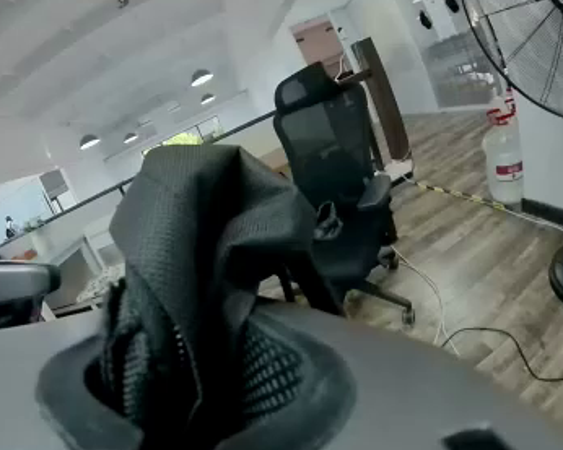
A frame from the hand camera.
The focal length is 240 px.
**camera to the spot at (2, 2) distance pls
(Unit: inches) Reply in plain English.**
Seen from the camera, the spot at (2, 2) lies at a depth of 30.7 inches.

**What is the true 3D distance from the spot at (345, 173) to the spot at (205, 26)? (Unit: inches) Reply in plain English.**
Measured in 3D, the distance from the spot at (345, 173) to the spot at (205, 26) is 180.1 inches.

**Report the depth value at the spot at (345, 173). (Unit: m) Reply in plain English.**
The spot at (345, 173) appears at a camera distance of 1.167 metres.

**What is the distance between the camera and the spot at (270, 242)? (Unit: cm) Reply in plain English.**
The distance between the lens and the spot at (270, 242) is 9.4 centimetres.

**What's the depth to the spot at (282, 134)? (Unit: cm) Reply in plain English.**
The z-distance from the camera to the spot at (282, 134) is 128.0 centimetres.

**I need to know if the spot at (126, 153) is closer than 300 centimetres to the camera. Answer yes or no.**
no

